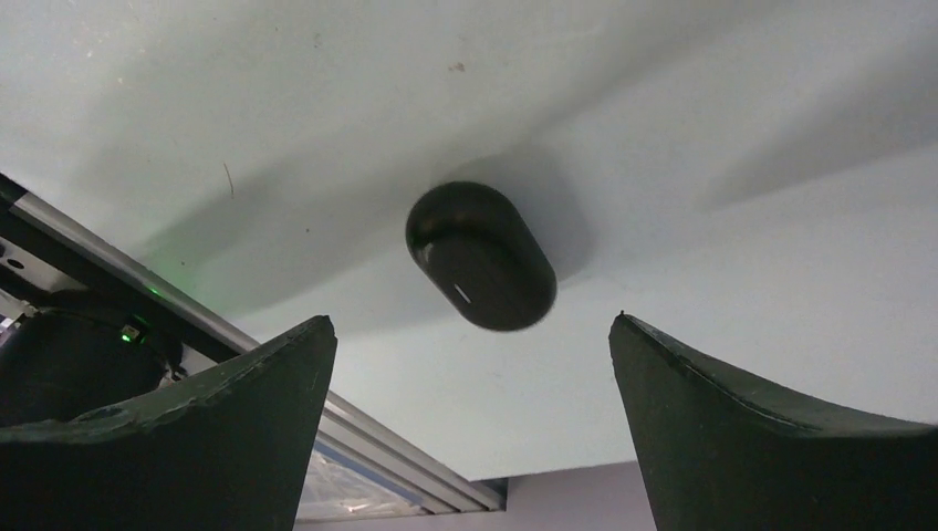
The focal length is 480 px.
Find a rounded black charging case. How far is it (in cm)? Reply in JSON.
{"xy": [477, 253], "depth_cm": 15.2}
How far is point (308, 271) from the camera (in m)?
0.201
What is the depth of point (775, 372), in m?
0.220
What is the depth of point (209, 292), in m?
0.219
